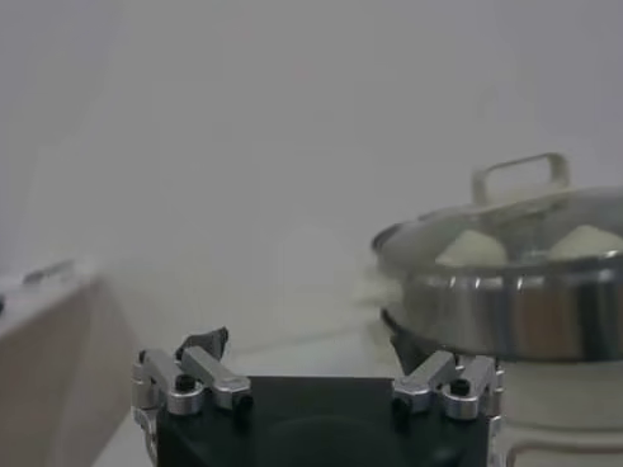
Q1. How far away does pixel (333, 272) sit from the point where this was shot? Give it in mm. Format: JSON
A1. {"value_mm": 739}

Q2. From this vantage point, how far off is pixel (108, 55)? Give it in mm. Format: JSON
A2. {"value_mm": 667}

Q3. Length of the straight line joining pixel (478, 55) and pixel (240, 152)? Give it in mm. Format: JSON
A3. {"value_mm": 413}

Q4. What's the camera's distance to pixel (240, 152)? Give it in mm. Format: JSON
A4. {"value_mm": 699}

